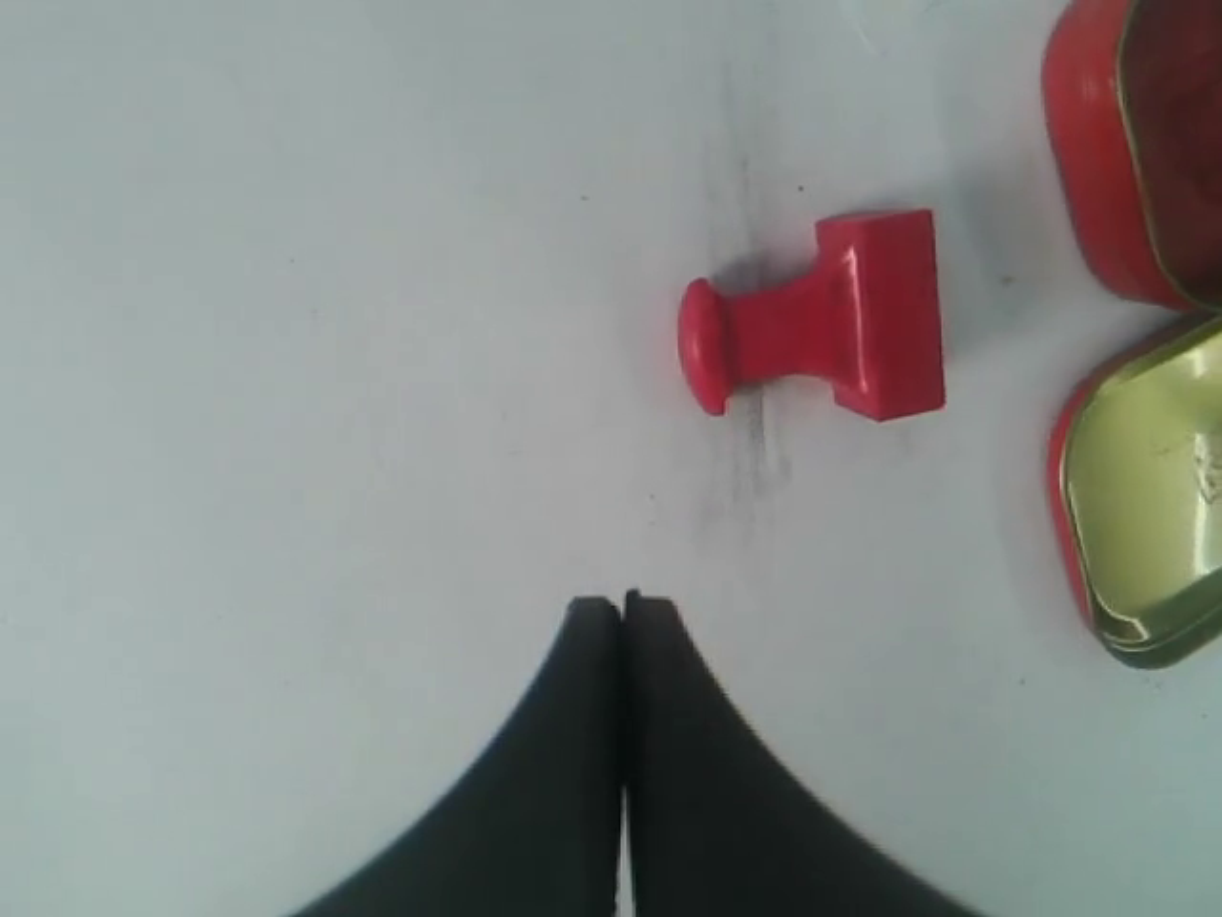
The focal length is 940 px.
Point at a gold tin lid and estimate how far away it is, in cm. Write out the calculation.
Position in the image: (1135, 469)
Opposite edges: (1136, 350), (1136, 665)
Apparent size = 665 − 350 = 315 px
Real size ≈ 8.3 cm
Distance = focal length × real size / apparent size = 940 × 8.3 / 315 = 24.8 cm
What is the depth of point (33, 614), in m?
0.170
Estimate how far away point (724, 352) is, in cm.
19.1
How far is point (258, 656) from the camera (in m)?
0.184
